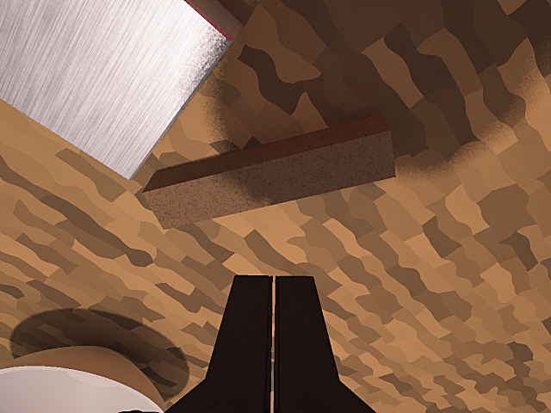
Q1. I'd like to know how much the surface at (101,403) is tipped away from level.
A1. Approx. 38 deg.

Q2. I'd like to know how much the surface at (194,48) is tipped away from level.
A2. Approx. 0 deg.

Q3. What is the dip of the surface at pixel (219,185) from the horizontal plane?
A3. Approx. 0 deg.

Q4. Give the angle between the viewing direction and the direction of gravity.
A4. Approx. 35 deg.

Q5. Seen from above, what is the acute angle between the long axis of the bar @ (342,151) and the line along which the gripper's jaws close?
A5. Approx. 17 deg.

